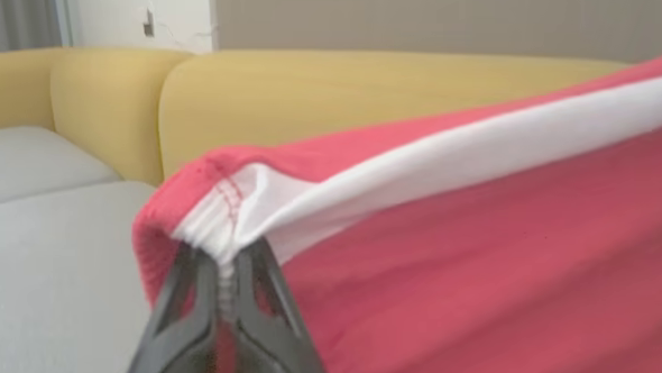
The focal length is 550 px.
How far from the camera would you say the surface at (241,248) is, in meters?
0.093 m
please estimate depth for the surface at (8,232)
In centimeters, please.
102.7 cm
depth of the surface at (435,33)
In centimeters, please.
110.6 cm
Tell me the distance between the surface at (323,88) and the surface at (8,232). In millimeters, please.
700 mm
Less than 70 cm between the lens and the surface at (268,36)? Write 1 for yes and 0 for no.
0
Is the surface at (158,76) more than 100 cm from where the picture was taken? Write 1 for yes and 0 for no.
1
